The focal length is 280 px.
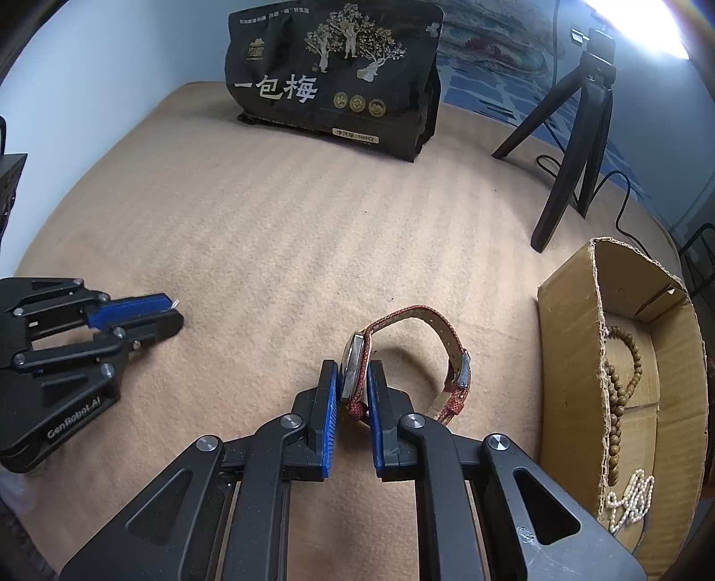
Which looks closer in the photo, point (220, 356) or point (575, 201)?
point (220, 356)

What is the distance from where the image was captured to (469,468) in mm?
63

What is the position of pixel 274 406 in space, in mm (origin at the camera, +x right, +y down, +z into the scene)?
(-39, 54, 126)

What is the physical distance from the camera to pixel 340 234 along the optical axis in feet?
0.587

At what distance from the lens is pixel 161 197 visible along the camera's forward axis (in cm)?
20.2

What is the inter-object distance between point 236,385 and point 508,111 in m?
0.576

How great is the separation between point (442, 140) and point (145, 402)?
1.134 ft

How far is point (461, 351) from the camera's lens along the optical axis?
112 millimetres

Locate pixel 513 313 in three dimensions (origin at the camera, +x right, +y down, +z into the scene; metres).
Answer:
(0.103, 0.010, 0.154)

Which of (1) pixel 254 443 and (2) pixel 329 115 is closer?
(1) pixel 254 443

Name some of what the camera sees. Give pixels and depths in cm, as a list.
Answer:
- cardboard box (568, 358): 10.4 cm
- red woven-strap watch (358, 371): 10.9 cm

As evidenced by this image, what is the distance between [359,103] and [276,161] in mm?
90

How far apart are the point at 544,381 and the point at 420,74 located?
23.2 centimetres

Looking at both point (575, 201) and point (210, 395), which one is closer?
point (210, 395)

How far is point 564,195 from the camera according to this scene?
15.9 centimetres

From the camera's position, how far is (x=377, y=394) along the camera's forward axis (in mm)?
94

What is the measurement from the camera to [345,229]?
0.181m

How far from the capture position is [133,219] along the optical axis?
0.190 m
